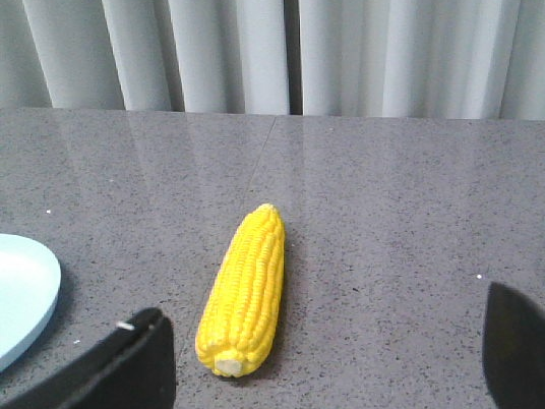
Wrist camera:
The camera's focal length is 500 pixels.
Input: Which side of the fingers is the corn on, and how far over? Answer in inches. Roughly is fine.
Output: 2 inches left, more or less.
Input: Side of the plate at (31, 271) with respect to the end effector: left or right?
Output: Left, judging by the image.
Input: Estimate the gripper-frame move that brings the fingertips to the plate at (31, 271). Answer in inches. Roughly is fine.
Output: Go 10 inches left, 5 inches down and 11 inches forward.
